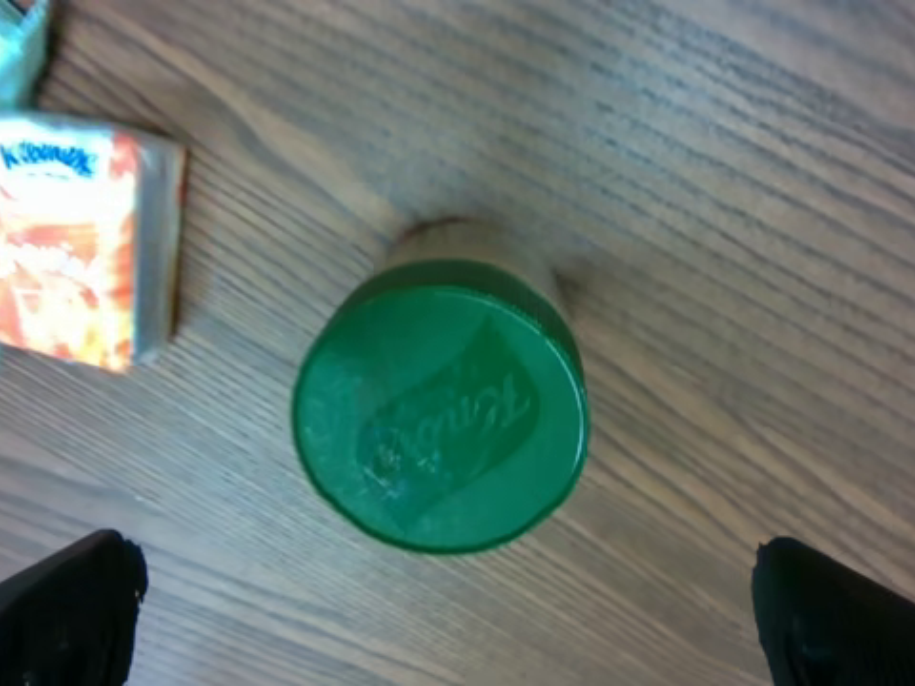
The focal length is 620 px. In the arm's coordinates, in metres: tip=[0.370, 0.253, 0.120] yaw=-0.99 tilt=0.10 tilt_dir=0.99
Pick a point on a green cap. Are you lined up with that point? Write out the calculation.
Green cap: pixel (441, 399)
Spot straight below the gripper: (467, 443)
Offset right in the image ≈ -0.006 m
Offset up in the image ≈ 0.010 m
Image right, in the arm's axes = (cos(yaw), sin(yaw)) = (cos(-0.99), sin(-0.99)) = (0.549, -0.836)
Image up, in the arm's axes = (-sin(yaw), cos(yaw)) = (0.836, 0.549)
Move = offset right × image right + offset up × image up = -0.006 × (0.549, -0.836) + 0.010 × (0.836, 0.549) = (0.005, 0.011) m
Goal = tip + move = (0.370, 0.253) + (0.005, 0.011) = (0.375, 0.264) m
Length of the move = √(0.005² + 0.011²) = 0.012 m
Lined up (within 0.02 m)? 0.012 < 0.02, so yes
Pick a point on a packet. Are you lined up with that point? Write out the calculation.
Packet: pixel (77, 178)
Spot straight below the gripper: (467, 443)
Offset right in the image ≈ -0.114 m
Offset up in the image ≈ 0.050 m
Image right, in the arm's axes = (cos(yaw), sin(yaw)) = (cos(-0.99), sin(-0.99)) = (0.549, -0.836)
Image up, in the arm's axes = (-sin(yaw), cos(yaw)) = (0.836, 0.549)
Move = offset right × image right + offset up × image up = -0.114 × (0.549, -0.836) + 0.050 × (0.836, 0.549) = (-0.021, 0.123) m
Goal = tip + move = (0.370, 0.253) + (-0.021, 0.123) = (0.349, 0.376) m
Length of the move = √((-0.021)² + 0.123²) = 0.125 m
Lined up (within 0.02 m)? 0.125 ≥ 0.02, so no
